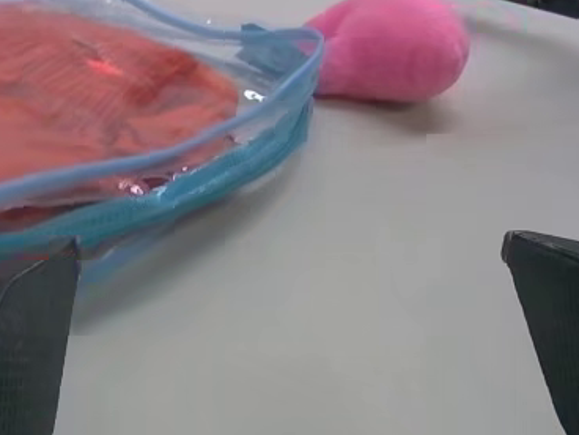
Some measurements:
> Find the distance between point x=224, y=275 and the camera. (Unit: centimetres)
21.0 cm.
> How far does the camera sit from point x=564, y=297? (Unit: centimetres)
8.8 cm.
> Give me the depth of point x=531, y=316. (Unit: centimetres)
9.8 cm.
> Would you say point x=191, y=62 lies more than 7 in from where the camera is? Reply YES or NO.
YES.
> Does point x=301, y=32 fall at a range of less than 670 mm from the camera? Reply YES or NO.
YES.
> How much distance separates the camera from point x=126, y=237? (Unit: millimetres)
193 mm.
